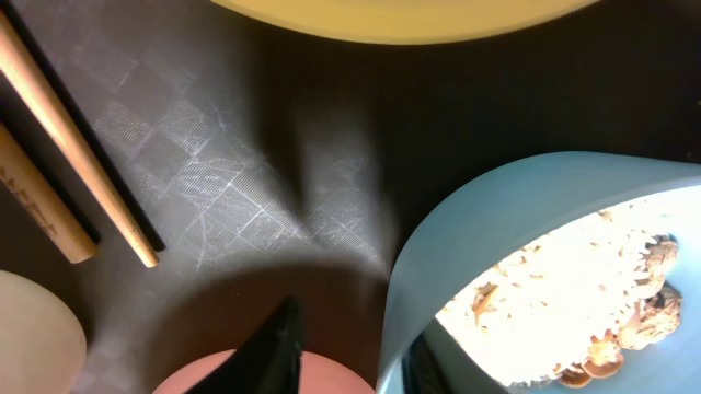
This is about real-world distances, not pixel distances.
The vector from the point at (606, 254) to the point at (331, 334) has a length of 0.099m.
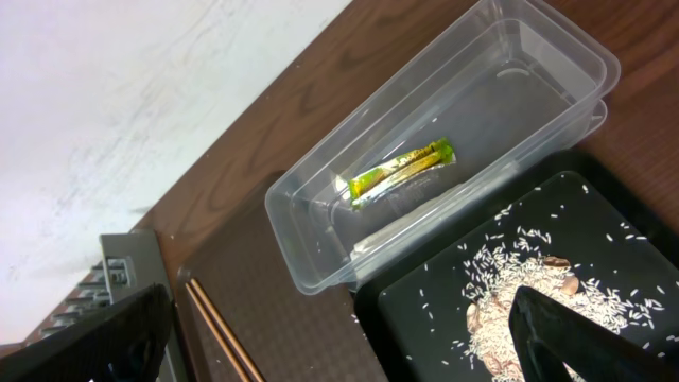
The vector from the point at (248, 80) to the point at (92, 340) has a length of 0.531m.
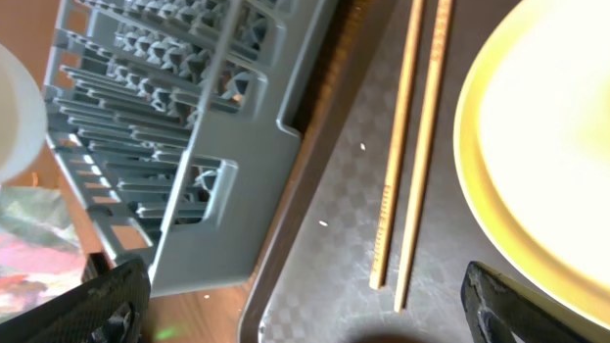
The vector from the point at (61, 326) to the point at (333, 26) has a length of 0.262m.
